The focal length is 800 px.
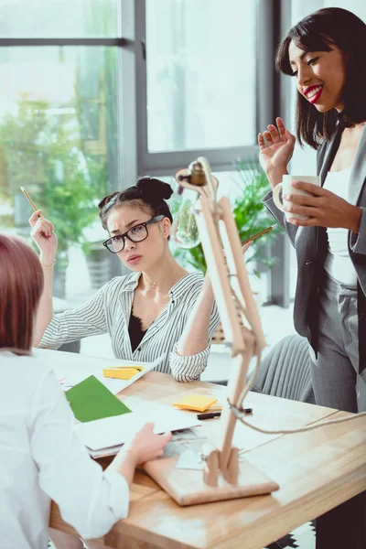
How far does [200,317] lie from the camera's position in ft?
6.93

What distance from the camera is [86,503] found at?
1.22m

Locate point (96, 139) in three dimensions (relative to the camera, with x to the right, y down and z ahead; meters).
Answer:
(-0.55, -0.85, 5.06)

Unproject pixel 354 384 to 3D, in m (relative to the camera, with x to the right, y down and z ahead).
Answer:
(0.44, 0.28, 2.04)

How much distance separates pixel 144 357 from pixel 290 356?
1.48 ft

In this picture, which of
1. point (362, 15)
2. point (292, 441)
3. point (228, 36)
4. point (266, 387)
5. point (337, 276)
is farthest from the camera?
point (228, 36)

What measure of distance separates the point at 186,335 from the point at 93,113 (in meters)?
3.17

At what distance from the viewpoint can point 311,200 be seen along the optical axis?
179 cm

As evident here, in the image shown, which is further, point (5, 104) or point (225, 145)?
point (225, 145)

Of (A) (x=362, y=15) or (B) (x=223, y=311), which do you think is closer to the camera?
(B) (x=223, y=311)

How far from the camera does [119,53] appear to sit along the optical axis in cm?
496

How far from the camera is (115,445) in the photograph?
1.52 m

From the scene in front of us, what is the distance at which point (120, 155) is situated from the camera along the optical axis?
200 inches

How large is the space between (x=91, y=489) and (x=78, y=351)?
219 cm

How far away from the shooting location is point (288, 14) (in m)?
5.57

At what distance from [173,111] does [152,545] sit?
173 inches

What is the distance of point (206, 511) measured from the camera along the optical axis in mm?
1285

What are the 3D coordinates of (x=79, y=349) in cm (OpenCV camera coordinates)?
(-44, 32, 342)

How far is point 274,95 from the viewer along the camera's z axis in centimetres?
577

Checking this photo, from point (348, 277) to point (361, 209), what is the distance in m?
0.21

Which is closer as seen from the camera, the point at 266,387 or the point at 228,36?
the point at 266,387

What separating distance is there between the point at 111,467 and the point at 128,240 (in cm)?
105

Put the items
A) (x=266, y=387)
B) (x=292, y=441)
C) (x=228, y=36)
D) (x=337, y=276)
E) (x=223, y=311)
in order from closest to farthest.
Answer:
(x=223, y=311)
(x=292, y=441)
(x=337, y=276)
(x=266, y=387)
(x=228, y=36)
